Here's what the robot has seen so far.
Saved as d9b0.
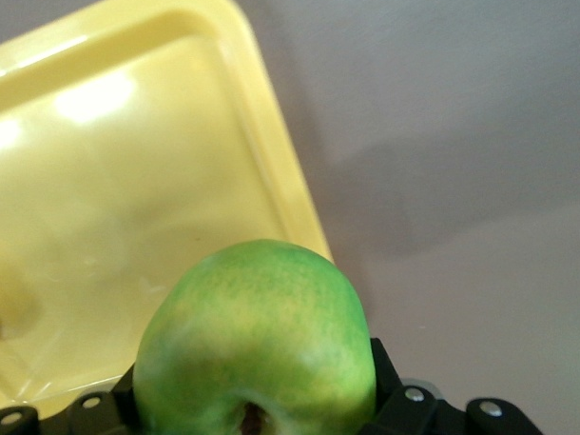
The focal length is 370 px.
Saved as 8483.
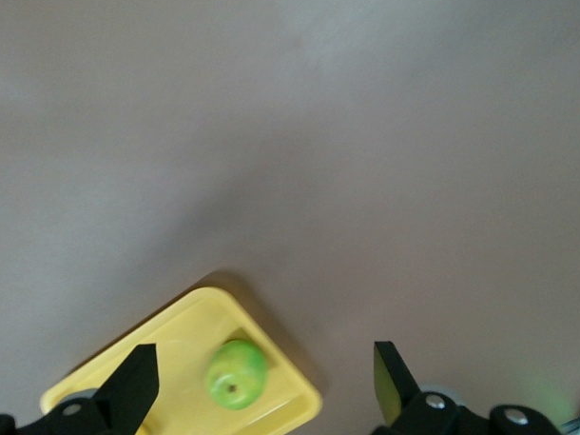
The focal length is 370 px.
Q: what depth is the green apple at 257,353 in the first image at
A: The depth is 10.5 cm.
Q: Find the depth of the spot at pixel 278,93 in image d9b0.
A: Estimated at 21.9 cm.
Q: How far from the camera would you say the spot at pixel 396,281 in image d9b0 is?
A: Somewhere near 27.7 cm.
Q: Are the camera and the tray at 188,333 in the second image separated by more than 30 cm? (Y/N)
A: Y
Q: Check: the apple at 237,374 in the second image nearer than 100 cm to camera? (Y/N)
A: Y
